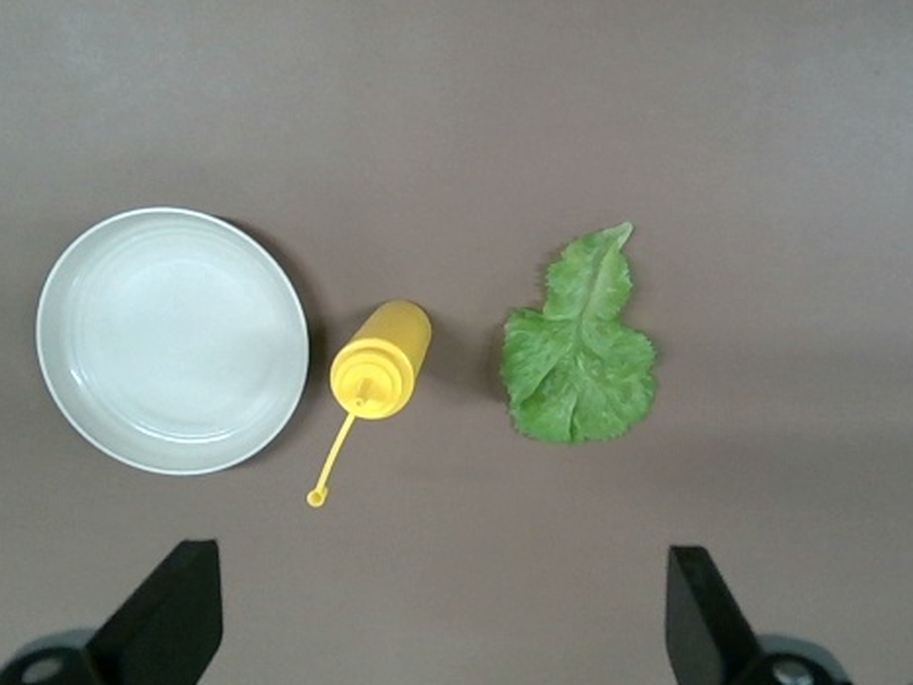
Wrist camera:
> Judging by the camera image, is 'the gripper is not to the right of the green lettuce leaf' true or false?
true
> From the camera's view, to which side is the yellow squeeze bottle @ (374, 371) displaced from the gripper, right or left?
left
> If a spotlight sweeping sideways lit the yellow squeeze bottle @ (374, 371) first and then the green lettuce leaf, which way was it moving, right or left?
right
